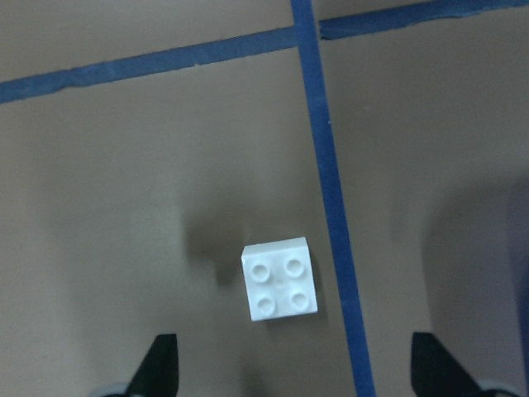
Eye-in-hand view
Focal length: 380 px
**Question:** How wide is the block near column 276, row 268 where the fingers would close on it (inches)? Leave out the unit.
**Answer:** 1.2

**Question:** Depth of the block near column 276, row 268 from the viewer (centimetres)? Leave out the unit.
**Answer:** 18.0

